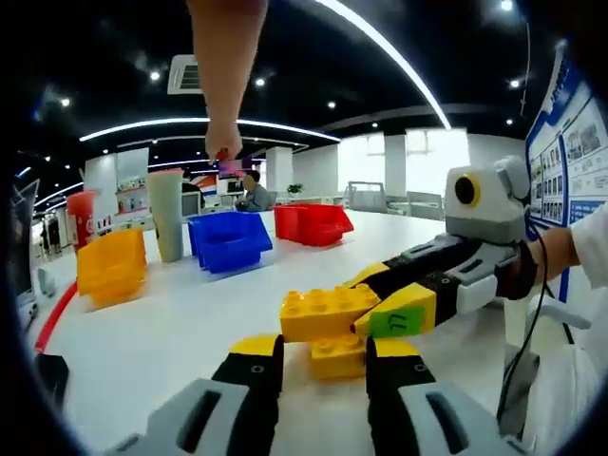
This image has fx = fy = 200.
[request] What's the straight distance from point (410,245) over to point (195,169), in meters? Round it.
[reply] 6.80 meters
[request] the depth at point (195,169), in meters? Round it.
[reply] 5.22 meters
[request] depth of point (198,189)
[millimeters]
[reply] 2266 millimeters
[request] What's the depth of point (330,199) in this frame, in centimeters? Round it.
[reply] 440 centimeters
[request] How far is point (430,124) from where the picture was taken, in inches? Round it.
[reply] 139 inches
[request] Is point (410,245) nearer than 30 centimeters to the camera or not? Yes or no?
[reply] no
